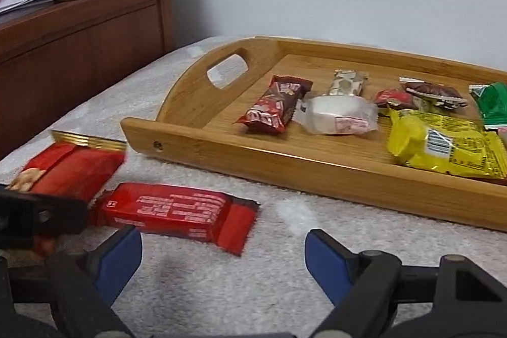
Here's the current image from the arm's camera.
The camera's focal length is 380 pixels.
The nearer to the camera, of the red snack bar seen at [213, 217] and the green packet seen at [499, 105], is the red snack bar.
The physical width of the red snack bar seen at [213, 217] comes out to 28 millimetres.
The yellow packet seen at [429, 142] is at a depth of 210 millimetres.
